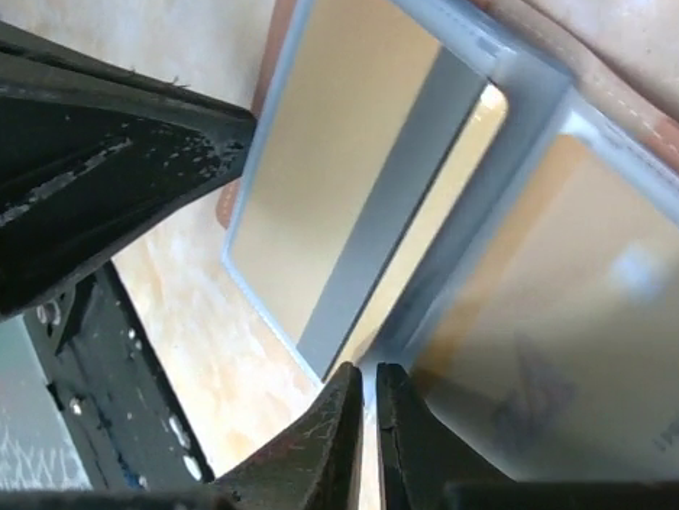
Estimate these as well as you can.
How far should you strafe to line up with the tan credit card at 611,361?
Should be 4.4 cm to the right.
